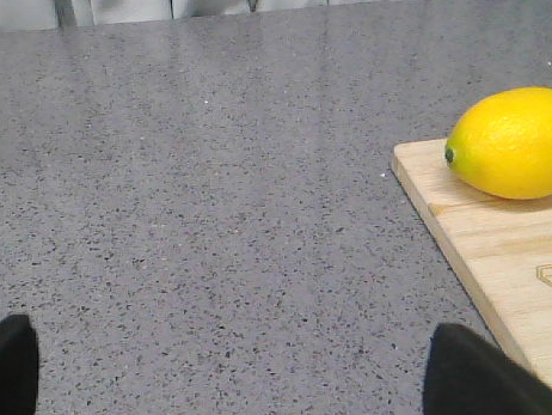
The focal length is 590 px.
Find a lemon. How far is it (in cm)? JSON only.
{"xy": [523, 141], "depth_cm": 32.3}
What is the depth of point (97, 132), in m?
0.482
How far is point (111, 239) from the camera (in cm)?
37.6
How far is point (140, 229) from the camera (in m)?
0.382
